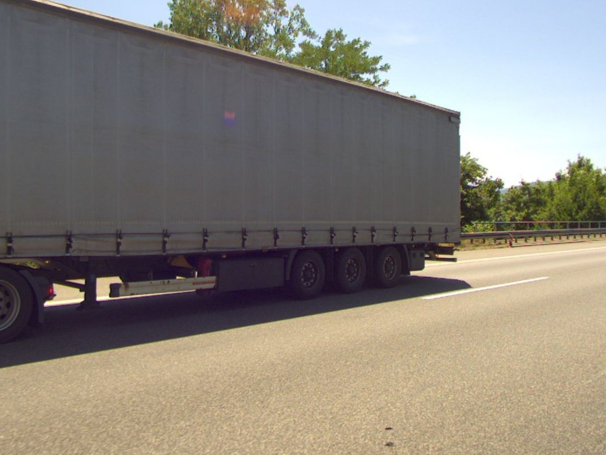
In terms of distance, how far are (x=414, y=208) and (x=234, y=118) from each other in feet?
18.0

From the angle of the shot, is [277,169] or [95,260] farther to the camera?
[277,169]

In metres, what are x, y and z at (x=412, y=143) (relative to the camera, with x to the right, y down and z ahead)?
(2.35, -1.78, 12.77)

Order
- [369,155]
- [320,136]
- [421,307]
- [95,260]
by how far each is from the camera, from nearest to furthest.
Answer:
1. [95,260]
2. [421,307]
3. [320,136]
4. [369,155]

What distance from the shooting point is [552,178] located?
67221mm

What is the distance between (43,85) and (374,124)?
7.06 meters

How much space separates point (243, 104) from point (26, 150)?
3689 mm

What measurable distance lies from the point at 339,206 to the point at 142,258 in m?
4.17

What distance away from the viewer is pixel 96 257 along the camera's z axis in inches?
299

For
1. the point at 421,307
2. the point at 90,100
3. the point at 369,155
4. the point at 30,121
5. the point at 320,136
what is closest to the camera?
the point at 30,121

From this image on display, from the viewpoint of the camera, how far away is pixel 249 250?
993 cm

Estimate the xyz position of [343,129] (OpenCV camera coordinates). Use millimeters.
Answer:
(736, -1806, 10934)

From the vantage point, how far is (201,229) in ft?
27.3

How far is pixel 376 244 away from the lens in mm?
12078

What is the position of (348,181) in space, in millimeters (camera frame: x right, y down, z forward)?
(838, -854, 11077)

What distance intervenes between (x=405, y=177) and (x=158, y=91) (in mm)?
6510

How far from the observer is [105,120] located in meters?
7.06

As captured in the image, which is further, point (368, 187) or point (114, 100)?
point (368, 187)

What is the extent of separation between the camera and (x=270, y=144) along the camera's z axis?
371 inches

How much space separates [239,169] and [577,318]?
5343 millimetres

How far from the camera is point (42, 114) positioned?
253 inches

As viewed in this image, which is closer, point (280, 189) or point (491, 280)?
point (280, 189)

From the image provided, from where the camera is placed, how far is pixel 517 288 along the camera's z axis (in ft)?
39.0
